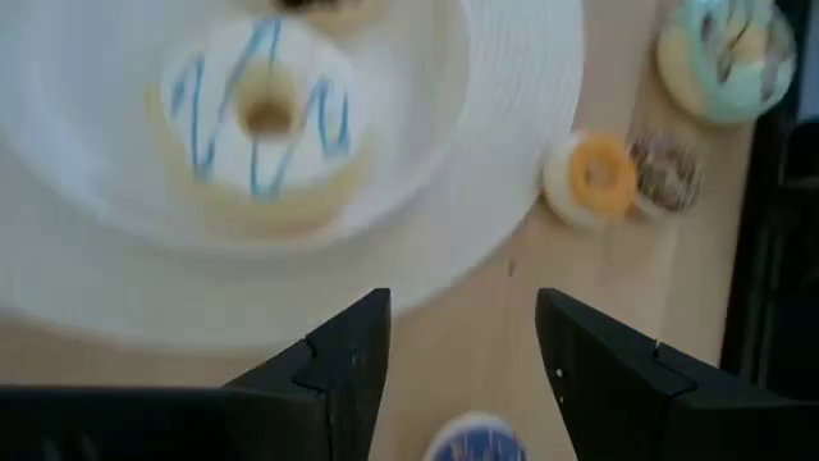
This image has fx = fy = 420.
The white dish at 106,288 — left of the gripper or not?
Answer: yes
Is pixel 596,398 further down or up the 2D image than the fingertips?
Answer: down
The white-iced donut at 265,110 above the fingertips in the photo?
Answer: yes
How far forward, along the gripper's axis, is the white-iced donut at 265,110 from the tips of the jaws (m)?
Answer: 0.070 m
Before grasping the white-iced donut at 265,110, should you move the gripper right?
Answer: no
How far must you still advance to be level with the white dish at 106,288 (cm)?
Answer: 4.2 cm
